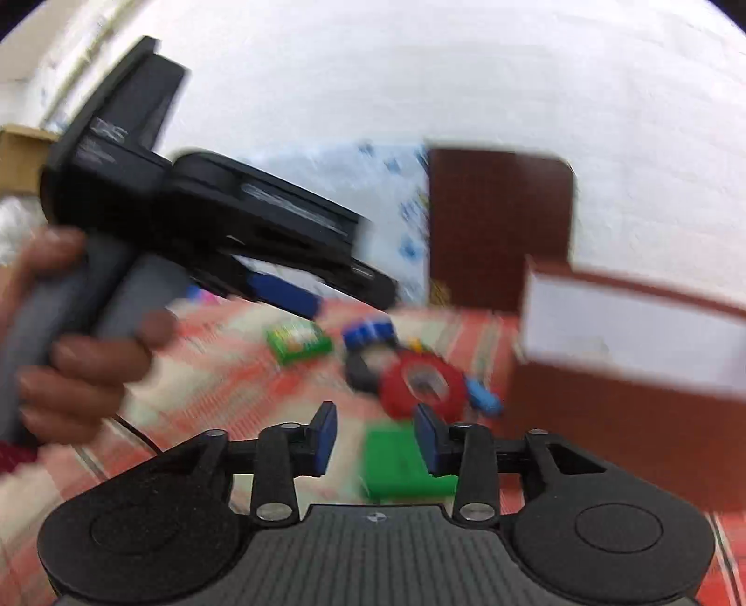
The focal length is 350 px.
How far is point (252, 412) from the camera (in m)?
0.282
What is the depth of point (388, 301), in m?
0.167
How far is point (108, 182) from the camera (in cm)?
8.1
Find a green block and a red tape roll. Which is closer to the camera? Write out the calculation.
Green block: at (299, 339), depth ≈ 36.3 cm
Red tape roll: at (420, 377), depth ≈ 29.2 cm
Compare the depths: 29.2 < 36.3
Closer: red tape roll
